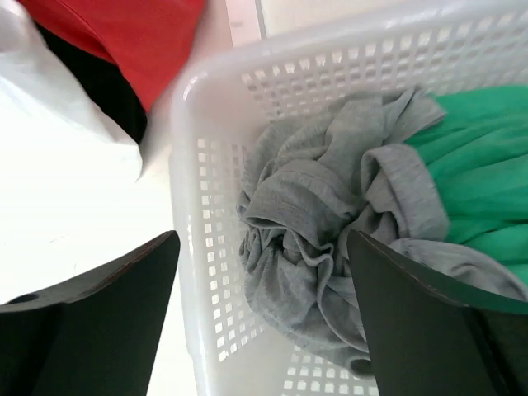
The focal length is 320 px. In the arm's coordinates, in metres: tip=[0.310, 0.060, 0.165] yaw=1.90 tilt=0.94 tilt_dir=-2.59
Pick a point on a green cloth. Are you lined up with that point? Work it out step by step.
Green cloth: pixel (473, 153)
Going straight down, the gripper lands at: (293, 230)
Offset right in the picture ≈ 0.109 m
Offset up in the picture ≈ 0.047 m
Picture right, in the arm's axes = (cos(yaw), sin(yaw)) = (cos(1.90), sin(1.90)) = (-0.323, 0.946)
Picture up, in the arm's axes = (-sin(yaw), cos(yaw)) = (-0.946, -0.323)
Move = offset right · picture right + offset up · picture up = 0.109 · (-0.323, 0.946) + 0.047 · (-0.946, -0.323) = (-0.080, 0.088) m
Goal = tip + move = (0.310, 0.060) + (-0.080, 0.088) = (0.230, 0.148) m
Distance to move = √((-0.080)² + 0.088²) = 0.119 m
Lined up (within 0.02 m)? 0.119 ≥ 0.02, so no
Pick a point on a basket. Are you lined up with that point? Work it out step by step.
Basket: pixel (446, 47)
Going straight down, the gripper lands at: (293, 230)
Offset right in the picture ≈ 0.098 m
Offset up in the picture ≈ 0.117 m
Picture right, in the arm's axes = (cos(yaw), sin(yaw)) = (cos(1.90), sin(1.90)) = (-0.323, 0.946)
Picture up, in the arm's axes = (-sin(yaw), cos(yaw)) = (-0.946, -0.323)
Move = offset right · picture right + offset up · picture up = 0.098 · (-0.323, 0.946) + 0.117 · (-0.946, -0.323) = (-0.142, 0.055) m
Goal = tip + move = (0.310, 0.060) + (-0.142, 0.055) = (0.168, 0.115) m
Distance to move = √((-0.142)² + 0.055²) = 0.152 m
Lined up (within 0.02 m)? 0.152 ≥ 0.02, so no
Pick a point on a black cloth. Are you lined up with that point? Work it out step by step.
Black cloth: pixel (101, 78)
Going straight down, the gripper lands at: (293, 230)
Offset right in the picture ≈ -0.168 m
Offset up in the picture ≈ 0.127 m
Picture right, in the arm's axes = (cos(yaw), sin(yaw)) = (cos(1.90), sin(1.90)) = (-0.323, 0.946)
Picture up, in the arm's axes = (-sin(yaw), cos(yaw)) = (-0.946, -0.323)
Move = offset right · picture right + offset up · picture up = -0.168 · (-0.323, 0.946) + 0.127 · (-0.946, -0.323) = (-0.066, -0.200) m
Goal = tip + move = (0.310, 0.060) + (-0.066, -0.200) = (0.244, -0.140) m
Distance to move = √((-0.066)² + (-0.200)²) = 0.211 m
Lined up (within 0.02 m)? 0.211 ≥ 0.02, so no
